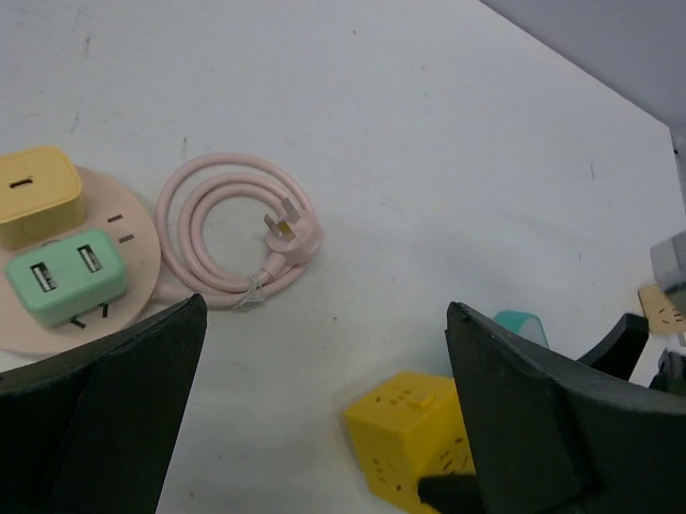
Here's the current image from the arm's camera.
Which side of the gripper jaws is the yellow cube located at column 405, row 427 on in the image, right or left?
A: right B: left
A: right
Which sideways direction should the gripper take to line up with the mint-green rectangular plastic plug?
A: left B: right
A: left
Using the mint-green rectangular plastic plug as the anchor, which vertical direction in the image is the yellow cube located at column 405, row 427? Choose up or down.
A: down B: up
A: down
